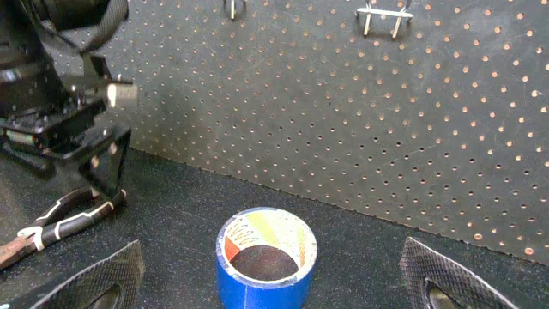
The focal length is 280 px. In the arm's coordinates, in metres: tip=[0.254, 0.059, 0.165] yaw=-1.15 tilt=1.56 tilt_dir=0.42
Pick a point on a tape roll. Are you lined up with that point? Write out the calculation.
Tape roll: at (266, 245)
Going straight down, the gripper lands: below the image
Gap right in the image ≈ 0.007 m
Gap up in the image ≈ 0.149 m
Image right, in the arm's axes = (cos(yaw), sin(yaw)) = (cos(-1.15), sin(-1.15)) = (0.408, -0.913)
Image up, in the arm's axes = (-sin(yaw), cos(yaw)) = (0.913, 0.408)
Move = gap right × image right + gap up × image up = 0.007 × (0.408, -0.913) + 0.149 × (0.913, 0.408) = (0.139, 0.054) m
Goal = tip + move = (0.254, 0.059) + (0.139, 0.054) = (0.393, 0.113) m
Length of the move = √(0.139² + 0.054²) = 0.149 m
Lined up (within 0.02 m)? 0.149 ≥ 0.02, so no
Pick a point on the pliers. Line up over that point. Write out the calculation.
Pliers: at (50, 227)
Going straight down, the gripper lands: below the image
Gap right in the image ≈ -0.213 m
Gap up in the image ≈ 0.136 m
Image right, in the arm's axes = (cos(yaw), sin(yaw)) = (cos(-1.15), sin(-1.15)) = (0.408, -0.913)
Image up, in the arm's axes = (-sin(yaw), cos(yaw)) = (0.913, 0.408)
Move = gap right × image right + gap up × image up = -0.213 × (0.408, -0.913) + 0.136 × (0.913, 0.408) = (0.037, 0.250) m
Goal = tip + move = (0.254, 0.059) + (0.037, 0.250) = (0.291, 0.309) m
Length of the move = √(0.037² + 0.250²) = 0.253 m
Lined up to begin with (within 0.02 m)? 0.253 ≥ 0.02, so no
